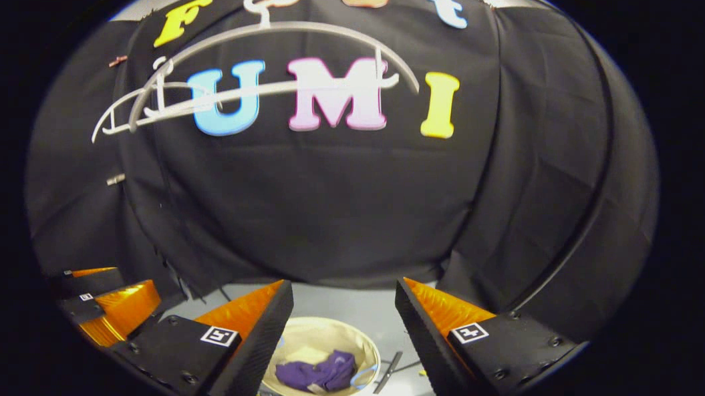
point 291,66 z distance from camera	22 inches
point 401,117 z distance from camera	29 inches
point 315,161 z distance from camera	31 inches
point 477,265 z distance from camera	43 inches
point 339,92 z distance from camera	25 inches
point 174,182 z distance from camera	27 inches
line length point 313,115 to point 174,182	27 inches
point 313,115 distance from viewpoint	27 inches
